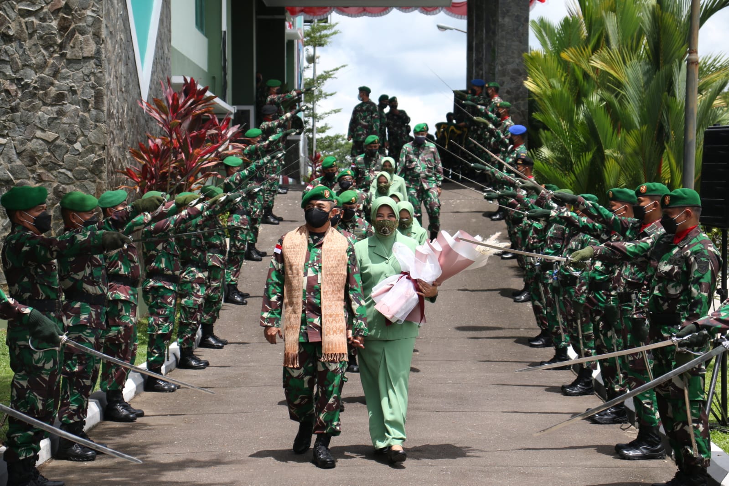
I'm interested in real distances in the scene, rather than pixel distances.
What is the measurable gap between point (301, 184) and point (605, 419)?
19910mm

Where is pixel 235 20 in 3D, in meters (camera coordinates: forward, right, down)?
(24.92, -3.56, -6.14)

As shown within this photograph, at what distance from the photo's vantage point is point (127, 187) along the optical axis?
12750 millimetres

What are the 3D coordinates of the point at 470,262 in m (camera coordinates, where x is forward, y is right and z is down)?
(7.27, 0.85, 0.16)

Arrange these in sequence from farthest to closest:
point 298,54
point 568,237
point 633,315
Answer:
1. point 298,54
2. point 568,237
3. point 633,315

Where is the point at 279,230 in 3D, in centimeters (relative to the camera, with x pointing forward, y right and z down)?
(1895, -178, -26)

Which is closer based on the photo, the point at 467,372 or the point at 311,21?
the point at 467,372

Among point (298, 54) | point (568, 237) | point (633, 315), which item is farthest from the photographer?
point (298, 54)

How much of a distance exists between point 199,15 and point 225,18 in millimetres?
1944

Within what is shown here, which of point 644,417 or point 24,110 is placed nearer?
point 644,417

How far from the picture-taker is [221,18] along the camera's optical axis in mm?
22094

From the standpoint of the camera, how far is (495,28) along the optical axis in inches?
925

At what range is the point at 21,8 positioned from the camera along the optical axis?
39.2 ft

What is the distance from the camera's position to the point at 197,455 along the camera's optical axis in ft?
23.4

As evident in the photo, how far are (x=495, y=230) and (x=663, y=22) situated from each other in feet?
23.3

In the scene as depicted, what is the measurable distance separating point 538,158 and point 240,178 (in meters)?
6.71

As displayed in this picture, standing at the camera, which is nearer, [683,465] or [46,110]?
[683,465]

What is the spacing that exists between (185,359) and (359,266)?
4383 millimetres

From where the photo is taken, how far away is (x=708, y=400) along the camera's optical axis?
6.05 m

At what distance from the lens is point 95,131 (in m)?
12.0

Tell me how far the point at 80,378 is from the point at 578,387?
5.33m

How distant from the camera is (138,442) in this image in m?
7.56

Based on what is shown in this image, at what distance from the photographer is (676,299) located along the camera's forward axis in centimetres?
645
